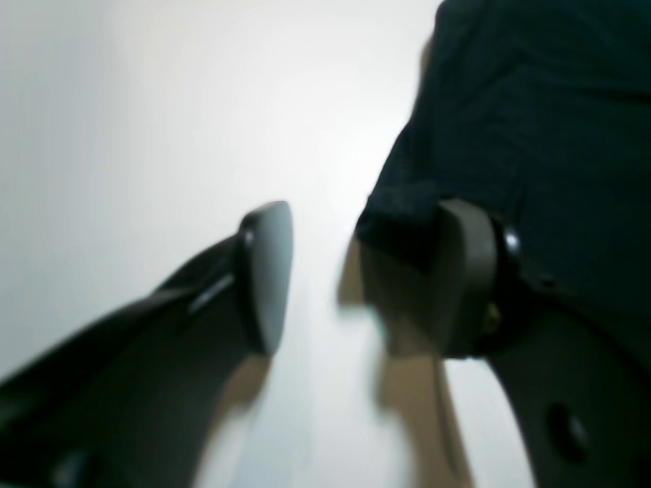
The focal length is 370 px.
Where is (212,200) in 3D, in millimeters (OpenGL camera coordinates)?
(-45, 17, -156)

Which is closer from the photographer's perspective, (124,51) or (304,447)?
(304,447)

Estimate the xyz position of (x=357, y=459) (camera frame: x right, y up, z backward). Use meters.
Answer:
(0.010, -0.067, -0.113)

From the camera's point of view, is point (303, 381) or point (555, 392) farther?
point (303, 381)

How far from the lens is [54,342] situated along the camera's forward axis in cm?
13.8

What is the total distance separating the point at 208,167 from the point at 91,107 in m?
0.069

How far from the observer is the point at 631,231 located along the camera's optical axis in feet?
0.427

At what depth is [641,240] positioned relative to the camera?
0.421ft

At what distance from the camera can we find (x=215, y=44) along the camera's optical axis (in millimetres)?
193

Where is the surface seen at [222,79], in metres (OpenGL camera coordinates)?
(-0.048, 0.078, -0.183)

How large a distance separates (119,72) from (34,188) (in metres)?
0.068

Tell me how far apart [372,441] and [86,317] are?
0.360 ft

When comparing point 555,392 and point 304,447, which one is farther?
point 304,447

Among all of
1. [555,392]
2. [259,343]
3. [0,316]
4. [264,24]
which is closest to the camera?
[555,392]

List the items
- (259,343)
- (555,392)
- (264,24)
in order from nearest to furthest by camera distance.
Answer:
1. (555,392)
2. (259,343)
3. (264,24)

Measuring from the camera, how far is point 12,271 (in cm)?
15.2

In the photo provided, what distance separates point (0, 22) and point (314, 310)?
23.7cm

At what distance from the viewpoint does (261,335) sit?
94 millimetres

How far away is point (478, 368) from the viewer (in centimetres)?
11.9

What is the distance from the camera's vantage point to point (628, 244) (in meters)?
0.128

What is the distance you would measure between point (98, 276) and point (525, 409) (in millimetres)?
149

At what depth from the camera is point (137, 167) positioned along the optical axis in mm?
167

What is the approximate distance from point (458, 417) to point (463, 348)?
0.041 meters
